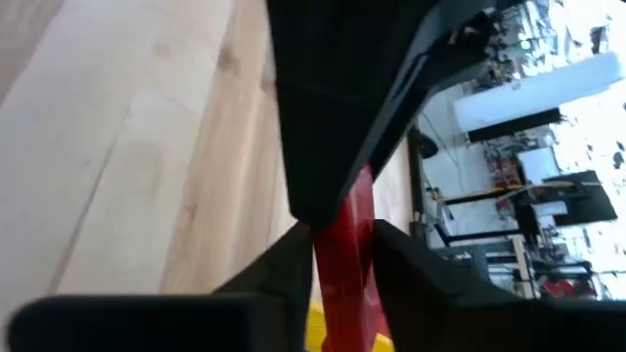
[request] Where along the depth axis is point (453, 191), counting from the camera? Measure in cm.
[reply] 444
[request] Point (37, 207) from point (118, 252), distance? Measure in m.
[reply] 0.04
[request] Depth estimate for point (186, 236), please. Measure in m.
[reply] 0.19
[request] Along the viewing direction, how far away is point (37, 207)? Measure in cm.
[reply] 13
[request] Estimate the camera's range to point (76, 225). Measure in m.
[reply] 0.14
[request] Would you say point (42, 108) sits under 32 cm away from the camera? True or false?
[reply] True.
